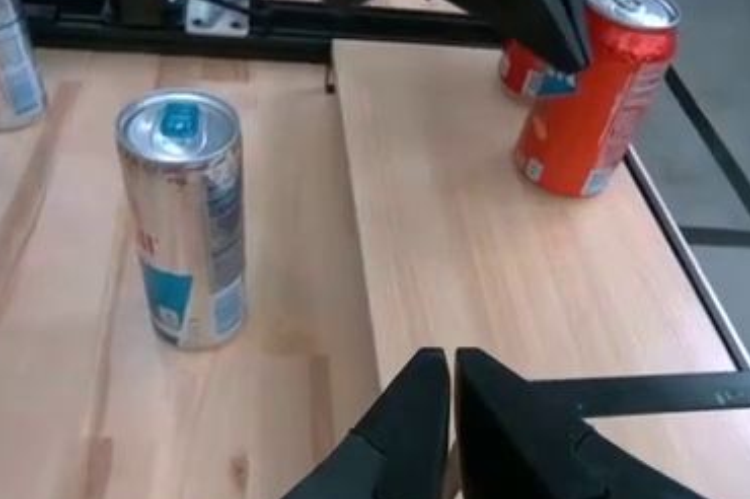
[request] If the arm picks up objects in order from the left of the image to the right, which does it grab first, the red can at pixel <580, 124> or the drink can at pixel <181, 124>?
[reply] The drink can.
[request] If the camera photo were rotated 180 degrees, which side of the drink can at pixel <181, 124> would the red can at pixel <580, 124> appear on: left or right?
[reply] Left.
